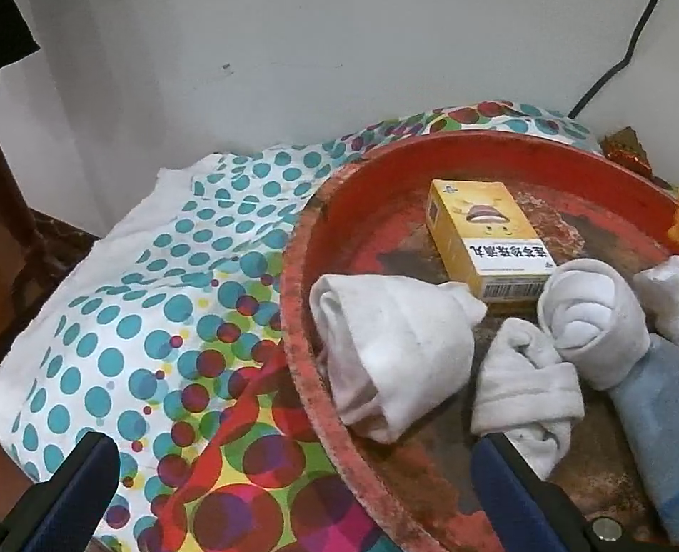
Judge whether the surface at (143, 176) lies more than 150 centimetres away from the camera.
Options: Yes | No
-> No
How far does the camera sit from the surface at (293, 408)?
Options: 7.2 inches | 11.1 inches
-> 7.2 inches
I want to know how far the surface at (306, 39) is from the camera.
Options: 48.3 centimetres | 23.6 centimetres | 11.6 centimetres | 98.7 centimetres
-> 48.3 centimetres
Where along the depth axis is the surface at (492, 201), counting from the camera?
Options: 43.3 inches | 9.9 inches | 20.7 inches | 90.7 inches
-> 9.9 inches
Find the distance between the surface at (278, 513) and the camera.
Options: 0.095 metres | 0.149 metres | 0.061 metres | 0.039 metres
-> 0.149 metres
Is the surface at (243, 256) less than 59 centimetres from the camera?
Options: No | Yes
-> Yes
